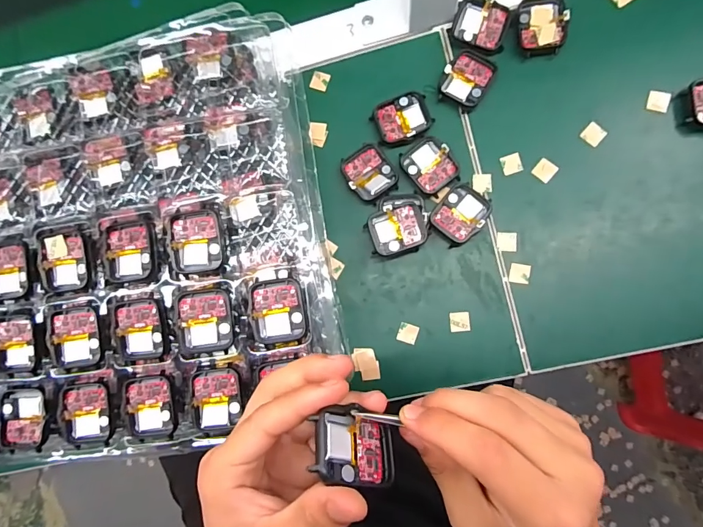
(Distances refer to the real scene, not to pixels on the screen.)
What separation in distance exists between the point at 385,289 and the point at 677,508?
110.9cm

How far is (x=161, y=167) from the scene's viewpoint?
0.996 ft

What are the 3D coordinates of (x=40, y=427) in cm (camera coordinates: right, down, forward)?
(-22.8, 12.0, 28.3)

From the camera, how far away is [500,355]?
1.080ft

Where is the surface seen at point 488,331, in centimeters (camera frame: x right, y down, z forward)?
(11.0, 5.7, 33.1)

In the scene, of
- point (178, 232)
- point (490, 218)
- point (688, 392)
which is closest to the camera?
point (178, 232)

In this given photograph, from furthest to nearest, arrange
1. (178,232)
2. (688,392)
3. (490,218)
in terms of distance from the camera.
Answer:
(688,392) → (490,218) → (178,232)

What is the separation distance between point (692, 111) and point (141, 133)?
0.418 m

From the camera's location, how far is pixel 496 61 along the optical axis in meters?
0.355

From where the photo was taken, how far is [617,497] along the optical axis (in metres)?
0.968

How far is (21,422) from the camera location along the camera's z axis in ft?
0.931

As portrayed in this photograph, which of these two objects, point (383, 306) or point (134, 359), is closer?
point (134, 359)

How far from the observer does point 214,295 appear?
281mm

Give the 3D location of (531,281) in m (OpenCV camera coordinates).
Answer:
(0.144, 0.016, 0.334)

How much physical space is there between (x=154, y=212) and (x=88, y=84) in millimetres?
113

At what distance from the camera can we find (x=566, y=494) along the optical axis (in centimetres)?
17.7

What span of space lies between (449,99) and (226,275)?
9.24 inches

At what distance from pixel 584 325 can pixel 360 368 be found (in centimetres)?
18.0

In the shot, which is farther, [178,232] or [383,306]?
[383,306]

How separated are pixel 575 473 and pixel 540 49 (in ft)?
1.056

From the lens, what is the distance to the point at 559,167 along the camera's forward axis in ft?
1.128

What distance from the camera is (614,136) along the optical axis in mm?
342

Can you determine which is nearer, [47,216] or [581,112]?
[47,216]
